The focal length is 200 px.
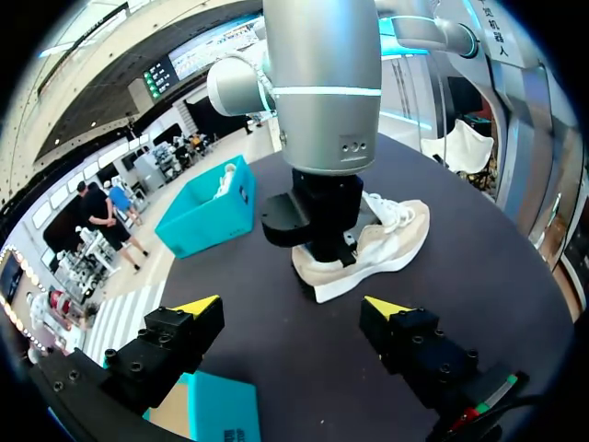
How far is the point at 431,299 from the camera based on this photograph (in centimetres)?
24.3

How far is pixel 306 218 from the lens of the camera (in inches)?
8.18

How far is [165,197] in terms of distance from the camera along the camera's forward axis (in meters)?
4.777

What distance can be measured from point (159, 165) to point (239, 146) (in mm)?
3428

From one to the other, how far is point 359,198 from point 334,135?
0.094 meters

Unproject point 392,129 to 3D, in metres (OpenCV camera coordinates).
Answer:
(1.821, -1.754, 2.900)

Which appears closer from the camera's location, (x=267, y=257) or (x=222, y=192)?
(x=267, y=257)

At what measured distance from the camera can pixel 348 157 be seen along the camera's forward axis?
0.493ft

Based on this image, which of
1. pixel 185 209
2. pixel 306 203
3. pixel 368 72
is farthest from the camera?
pixel 185 209

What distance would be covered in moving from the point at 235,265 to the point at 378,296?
0.344 metres

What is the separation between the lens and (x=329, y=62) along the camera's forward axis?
3.75 inches

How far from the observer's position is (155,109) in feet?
16.922

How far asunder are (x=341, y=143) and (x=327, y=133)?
14 mm

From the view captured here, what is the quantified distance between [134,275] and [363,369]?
3.309 m

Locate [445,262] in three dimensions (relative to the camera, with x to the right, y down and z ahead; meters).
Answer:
(0.284, 0.069, 0.274)

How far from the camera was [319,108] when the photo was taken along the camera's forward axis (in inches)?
4.78

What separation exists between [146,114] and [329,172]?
8712 millimetres

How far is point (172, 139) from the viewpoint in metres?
6.155

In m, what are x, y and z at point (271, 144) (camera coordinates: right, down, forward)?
(-0.500, -1.978, 4.424)

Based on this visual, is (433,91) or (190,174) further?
(190,174)

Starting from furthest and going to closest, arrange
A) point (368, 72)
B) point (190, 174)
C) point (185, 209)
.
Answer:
point (190, 174) > point (185, 209) > point (368, 72)

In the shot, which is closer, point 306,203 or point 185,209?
point 306,203

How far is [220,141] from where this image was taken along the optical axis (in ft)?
22.925
